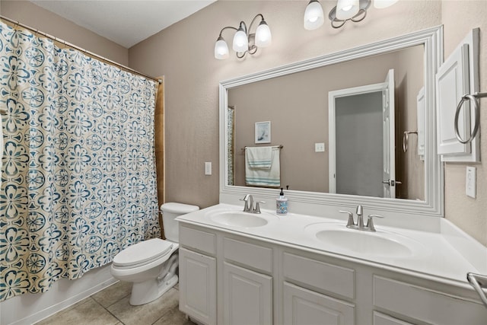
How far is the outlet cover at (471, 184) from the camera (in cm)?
83.4
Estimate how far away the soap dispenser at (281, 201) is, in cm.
149.3
